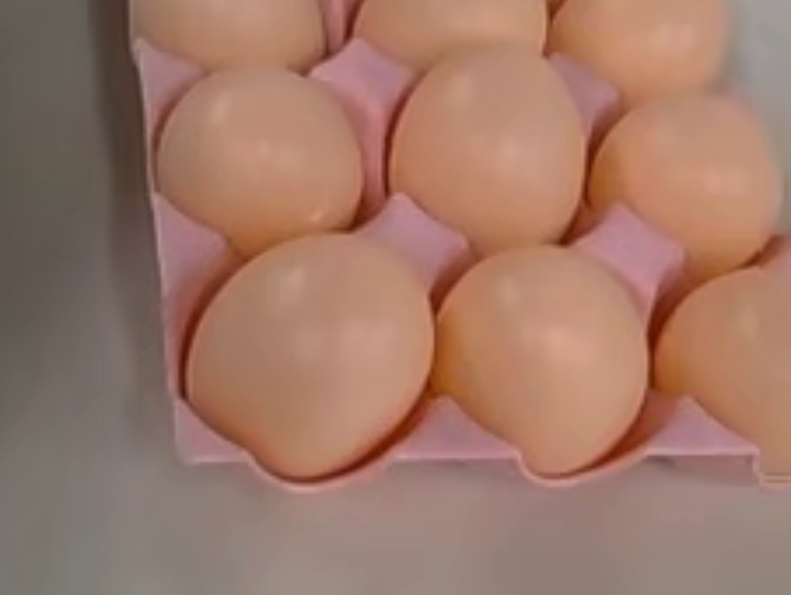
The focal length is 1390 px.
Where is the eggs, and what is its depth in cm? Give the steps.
Position in the image: (491, 148)
Edge pixels: (390, 150), (586, 150)
Apparent span = 586 - 390 = 196 px
Actual span ≈ 4.3 cm
Distance = focal length · actual span / apparent span = 1390 · 4.3 / 196 = 30.5 cm
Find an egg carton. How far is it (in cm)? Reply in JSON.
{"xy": [183, 390], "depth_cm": 25.2}
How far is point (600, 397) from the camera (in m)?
0.253
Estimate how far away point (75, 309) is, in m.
0.294
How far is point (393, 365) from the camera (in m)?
0.246
